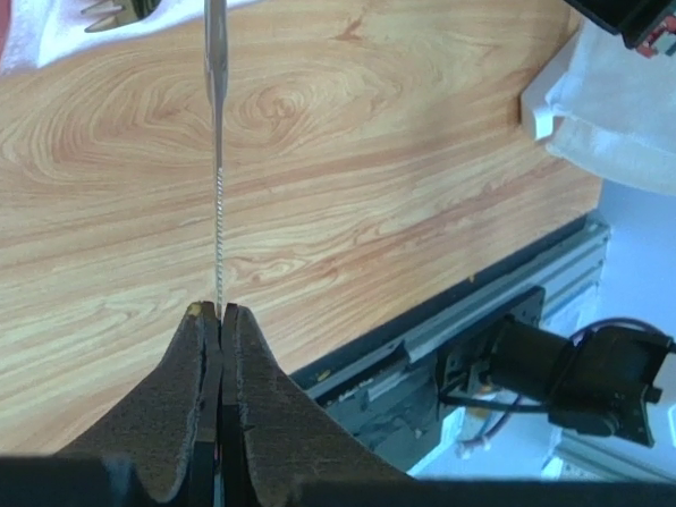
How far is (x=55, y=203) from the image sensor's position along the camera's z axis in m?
0.28

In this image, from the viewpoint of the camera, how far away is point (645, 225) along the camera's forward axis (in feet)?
2.99

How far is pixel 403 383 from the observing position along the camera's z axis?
588 millimetres

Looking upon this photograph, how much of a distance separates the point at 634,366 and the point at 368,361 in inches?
8.73

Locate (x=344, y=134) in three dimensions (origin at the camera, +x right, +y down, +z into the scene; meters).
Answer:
(0.002, -0.069, 0.429)

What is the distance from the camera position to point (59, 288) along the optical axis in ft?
0.96

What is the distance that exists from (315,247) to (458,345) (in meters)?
0.24

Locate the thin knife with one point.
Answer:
(217,103)

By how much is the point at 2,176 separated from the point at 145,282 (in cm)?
9.4

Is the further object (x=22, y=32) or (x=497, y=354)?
(x=497, y=354)

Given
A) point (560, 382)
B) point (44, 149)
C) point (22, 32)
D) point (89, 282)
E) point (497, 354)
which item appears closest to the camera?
point (22, 32)

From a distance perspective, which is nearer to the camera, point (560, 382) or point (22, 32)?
point (22, 32)

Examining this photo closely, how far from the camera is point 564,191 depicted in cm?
76.8

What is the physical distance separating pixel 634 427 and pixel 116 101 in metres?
0.49

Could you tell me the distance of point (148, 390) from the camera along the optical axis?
0.10m

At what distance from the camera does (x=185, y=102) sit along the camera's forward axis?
32.1 centimetres

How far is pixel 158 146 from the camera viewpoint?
31.5cm

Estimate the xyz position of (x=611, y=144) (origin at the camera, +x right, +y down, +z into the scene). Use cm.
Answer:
(21.1, -8.6, 61.3)
